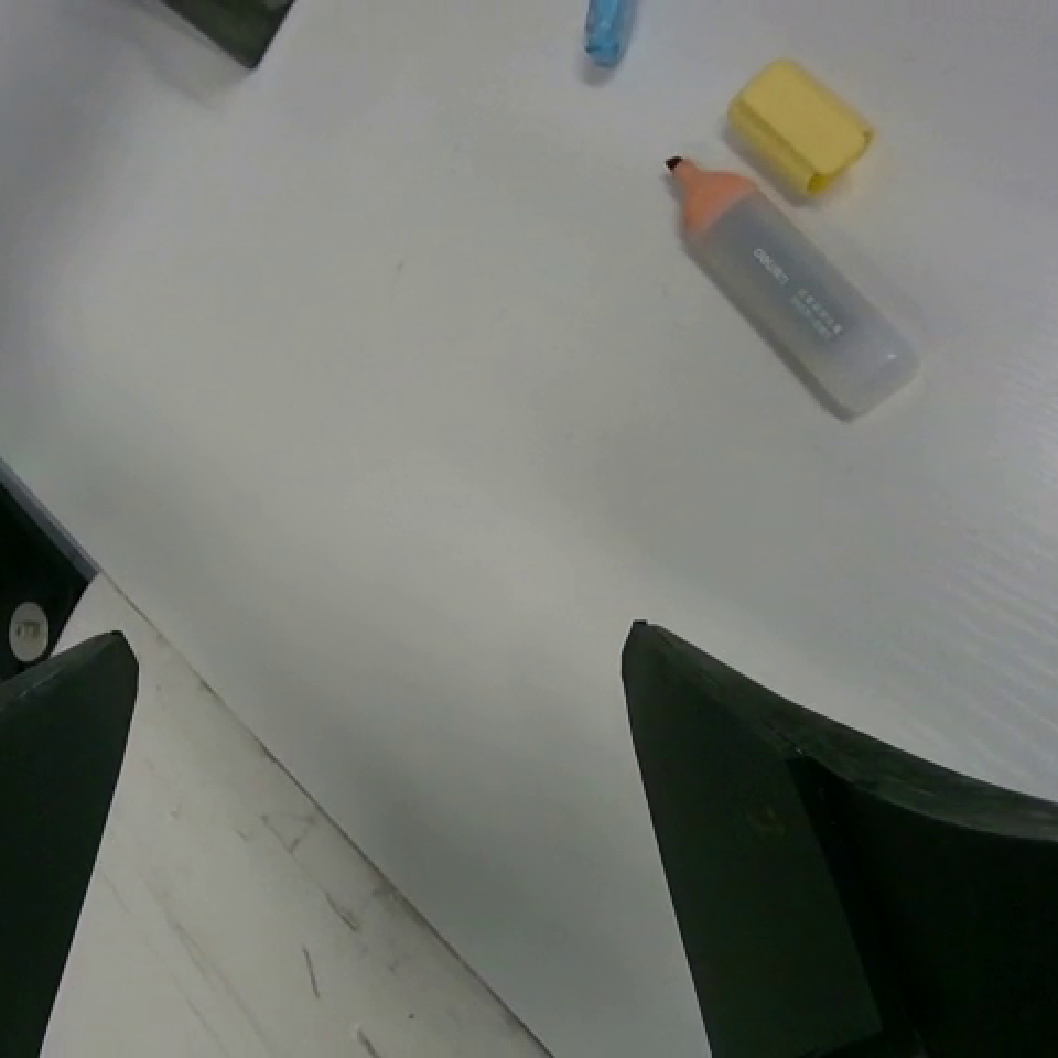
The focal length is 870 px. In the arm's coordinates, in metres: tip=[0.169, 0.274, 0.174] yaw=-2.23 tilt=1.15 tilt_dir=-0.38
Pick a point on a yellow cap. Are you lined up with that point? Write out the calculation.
Yellow cap: pixel (807, 133)
Going straight down, the gripper lands at: (646, 674)
Error right in the image: about 0.066 m
Error up in the image: about 0.153 m
Image right, in the arm's axes = (cos(yaw), sin(yaw)) = (cos(-2.23), sin(-2.23)) = (-0.612, -0.790)
Image up, in the arm's axes = (-sin(yaw), cos(yaw)) = (0.790, -0.612)
Move = error right * image right + error up * image up = 0.066 * (-0.612, -0.790) + 0.153 * (0.790, -0.612) = (0.080, -0.146) m
New position = tip + move = (0.169, 0.274) + (0.080, -0.146) = (0.249, 0.128) m
Distance to move = sqrt(0.080^2 + (-0.146)^2) = 0.166 m
Lined up (within 0.02 m)? 0.166 >= 0.02, so no
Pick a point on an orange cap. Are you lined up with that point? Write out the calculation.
Orange cap: pixel (708, 192)
Going straight down, the gripper lands at: (646, 674)
Error right in the image: about 0.036 m
Error up in the image: about 0.147 m
Image right, in the arm's axes = (cos(yaw), sin(yaw)) = (cos(-2.23), sin(-2.23)) = (-0.612, -0.790)
Image up, in the arm's axes = (-sin(yaw), cos(yaw)) = (0.790, -0.612)
Move = error right * image right + error up * image up = 0.036 * (-0.612, -0.790) + 0.147 * (0.790, -0.612) = (0.094, -0.118) m
New position = tip + move = (0.169, 0.274) + (0.094, -0.118) = (0.263, 0.156) m
Distance to move = sqrt(0.094^2 + (-0.118)^2) = 0.151 m
Lined up (within 0.02 m)? 0.151 >= 0.02, so no
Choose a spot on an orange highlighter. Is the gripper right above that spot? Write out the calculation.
Orange highlighter: pixel (823, 325)
Going straight down, the gripper lands at: (646, 674)
Error right in the image: about 0.063 m
Error up in the image: about 0.097 m
Image right, in the arm's axes = (cos(yaw), sin(yaw)) = (cos(-2.23), sin(-2.23)) = (-0.612, -0.790)
Image up, in the arm's axes = (-sin(yaw), cos(yaw)) = (0.790, -0.612)
Move = error right * image right + error up * image up = 0.063 * (-0.612, -0.790) + 0.097 * (0.790, -0.612) = (0.038, -0.109) m
New position = tip + move = (0.169, 0.274) + (0.038, -0.109) = (0.207, 0.165) m
Distance to move = sqrt(0.038^2 + (-0.109)^2) = 0.115 m
Lined up (within 0.02 m)? 0.115 >= 0.02, so no
